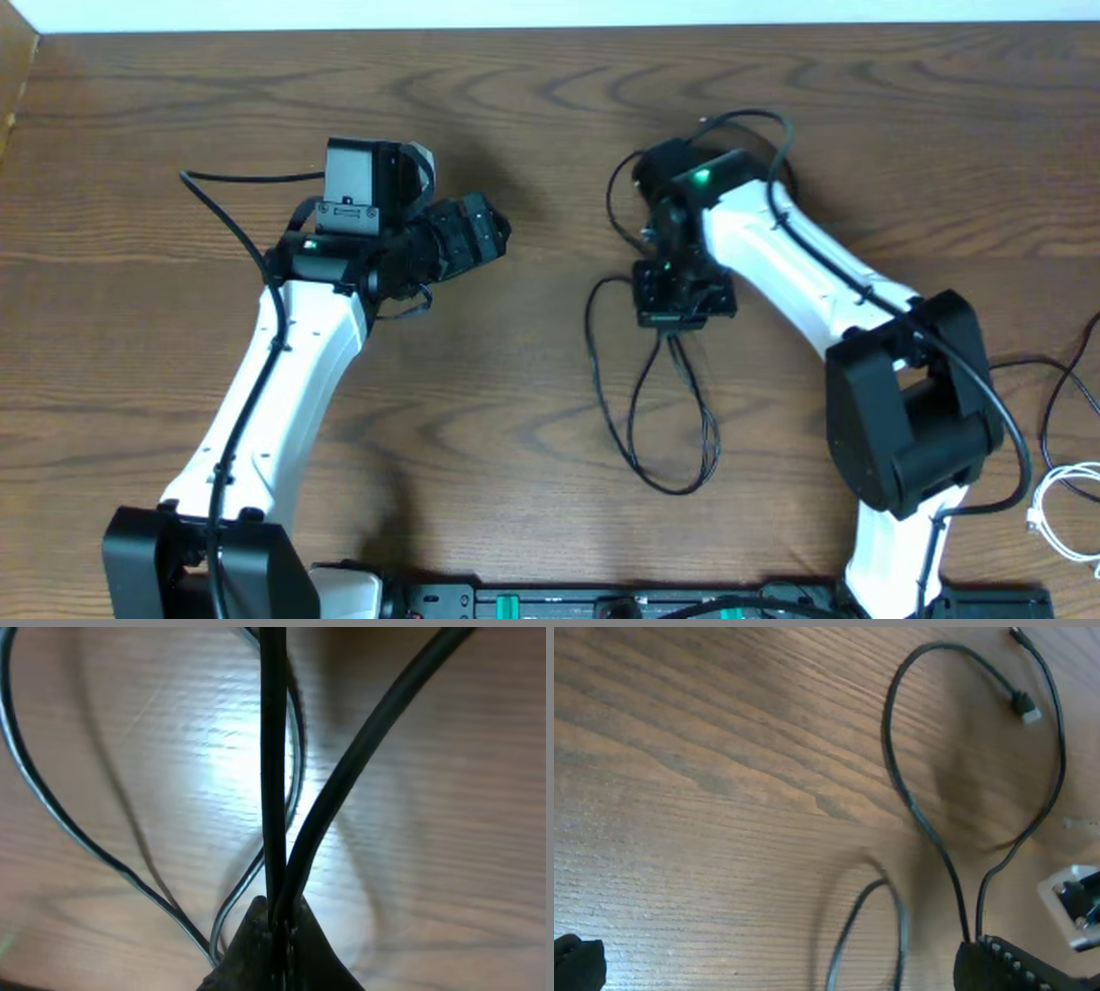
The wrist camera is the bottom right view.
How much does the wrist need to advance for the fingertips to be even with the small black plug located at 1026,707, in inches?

~12.2 inches

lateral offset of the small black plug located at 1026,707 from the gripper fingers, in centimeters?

right: 22.2 centimeters

